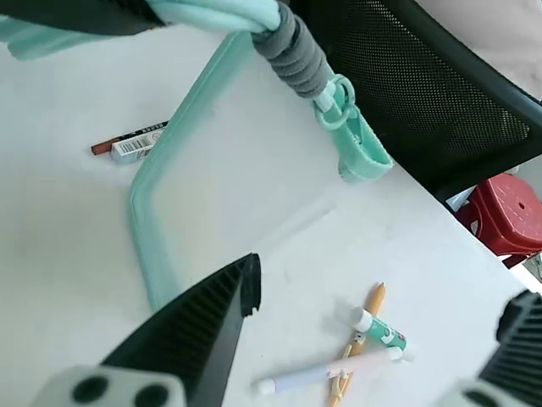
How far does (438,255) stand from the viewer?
0.475 meters

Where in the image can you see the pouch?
[212,162]

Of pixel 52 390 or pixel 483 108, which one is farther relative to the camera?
pixel 483 108

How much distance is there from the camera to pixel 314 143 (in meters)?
0.476

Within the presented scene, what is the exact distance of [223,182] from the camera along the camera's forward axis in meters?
0.390

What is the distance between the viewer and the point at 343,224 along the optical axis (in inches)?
17.03

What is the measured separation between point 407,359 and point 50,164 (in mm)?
379

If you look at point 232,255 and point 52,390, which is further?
point 232,255

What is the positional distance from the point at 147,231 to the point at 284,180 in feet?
0.523

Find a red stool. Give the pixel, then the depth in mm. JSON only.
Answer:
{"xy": [508, 212], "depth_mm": 1214}

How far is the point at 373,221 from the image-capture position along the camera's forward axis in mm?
455

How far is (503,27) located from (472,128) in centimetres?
12.7

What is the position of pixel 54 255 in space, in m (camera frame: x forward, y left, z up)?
(0.293, 0.171, -0.039)

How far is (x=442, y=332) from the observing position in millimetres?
420

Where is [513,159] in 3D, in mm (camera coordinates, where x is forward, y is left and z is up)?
(540, -330, 62)

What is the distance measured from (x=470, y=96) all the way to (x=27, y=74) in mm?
499

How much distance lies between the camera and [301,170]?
44.4 cm

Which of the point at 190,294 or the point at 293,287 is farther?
the point at 293,287

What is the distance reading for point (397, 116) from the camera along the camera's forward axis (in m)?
0.568
